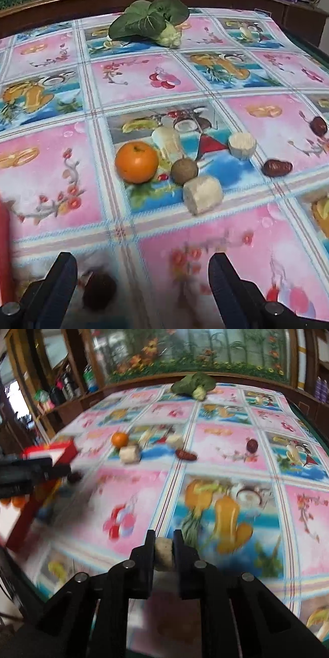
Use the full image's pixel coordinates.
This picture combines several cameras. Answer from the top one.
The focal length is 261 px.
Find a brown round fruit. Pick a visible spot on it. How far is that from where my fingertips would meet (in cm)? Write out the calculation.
Where the fingertips would meet: pixel (142, 256), depth ≈ 13.1 cm
Brown round fruit: pixel (184, 171), depth ≈ 20.3 cm
Forward = object depth - fingertip depth = 20.3 - 13.1 = 7.2 cm
Right of the fingertips ≈ 3.3 cm
Down from the fingertips ≈ -4.9 cm
Total distance = sqrt(forward^2 + right^2 + down^2) = sqrt(7.2^2 + 3.3^2 + (-4.9)^2) = 9.3 cm
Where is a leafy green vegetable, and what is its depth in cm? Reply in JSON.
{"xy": [150, 20], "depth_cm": 36.4}
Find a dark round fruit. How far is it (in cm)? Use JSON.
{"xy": [99, 290], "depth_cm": 16.3}
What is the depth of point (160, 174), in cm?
22.5
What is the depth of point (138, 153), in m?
0.200
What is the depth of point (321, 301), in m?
0.147
